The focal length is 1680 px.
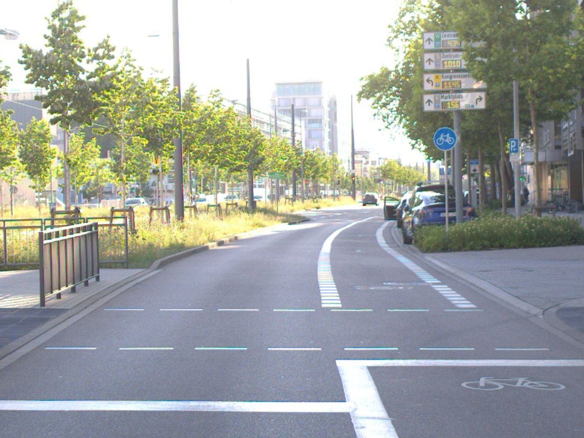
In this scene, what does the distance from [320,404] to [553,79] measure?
33.9 metres

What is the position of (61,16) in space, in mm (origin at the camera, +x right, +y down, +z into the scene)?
(-4732, -4127, 34430)

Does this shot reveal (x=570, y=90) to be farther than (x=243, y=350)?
Yes

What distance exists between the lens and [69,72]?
3414cm

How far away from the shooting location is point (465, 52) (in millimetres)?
46790

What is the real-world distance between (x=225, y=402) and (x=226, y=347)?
4.08 metres

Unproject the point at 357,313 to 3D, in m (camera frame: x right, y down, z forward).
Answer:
(0.80, 1.13, 20.36)

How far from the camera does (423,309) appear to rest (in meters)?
20.9

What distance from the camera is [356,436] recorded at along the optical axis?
10.4m

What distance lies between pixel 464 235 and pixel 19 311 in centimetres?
2442

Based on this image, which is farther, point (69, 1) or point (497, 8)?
point (497, 8)

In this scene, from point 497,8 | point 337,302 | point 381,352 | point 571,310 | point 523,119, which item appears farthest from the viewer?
point 523,119

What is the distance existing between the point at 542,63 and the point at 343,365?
3037 cm

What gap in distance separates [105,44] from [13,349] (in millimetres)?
19335

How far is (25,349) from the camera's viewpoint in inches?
624

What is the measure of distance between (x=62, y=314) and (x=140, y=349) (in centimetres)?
397

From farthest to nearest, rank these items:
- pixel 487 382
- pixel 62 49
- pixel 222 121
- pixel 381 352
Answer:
pixel 222 121
pixel 62 49
pixel 381 352
pixel 487 382

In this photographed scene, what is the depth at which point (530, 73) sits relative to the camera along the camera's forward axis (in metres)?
44.2

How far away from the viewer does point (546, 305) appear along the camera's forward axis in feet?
70.2

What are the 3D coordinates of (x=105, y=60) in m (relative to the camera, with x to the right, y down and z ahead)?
(-3.84, -3.24, 34.58)

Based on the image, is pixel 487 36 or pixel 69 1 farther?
pixel 487 36

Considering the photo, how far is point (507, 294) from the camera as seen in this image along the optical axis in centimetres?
2400

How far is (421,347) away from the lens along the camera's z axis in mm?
15960
